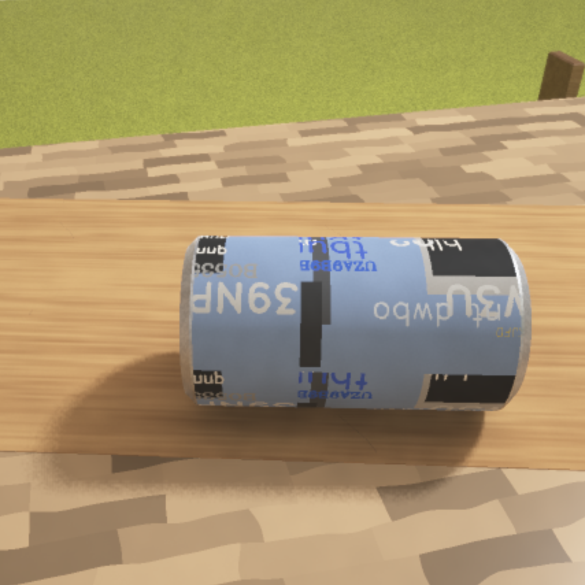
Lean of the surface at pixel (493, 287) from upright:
60 deg
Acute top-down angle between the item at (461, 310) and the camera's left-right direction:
1 deg
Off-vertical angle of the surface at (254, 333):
29 deg
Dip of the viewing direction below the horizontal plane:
34 deg
